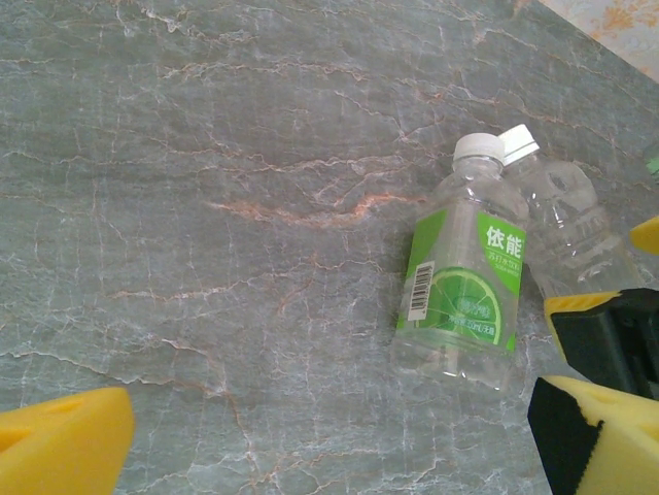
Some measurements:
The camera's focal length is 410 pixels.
Input: Locate the bottle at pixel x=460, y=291 in 3D relative to the camera. Output x, y, z in m, where the axes are x forward, y left, z up.
Output: 0.214, -0.072, -0.023
Input: Can you work out the 3D position of the green label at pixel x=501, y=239 relative to the camera? Please use x forward, y left, z up and give the numbers in m.
Output: 0.230, -0.101, 0.005
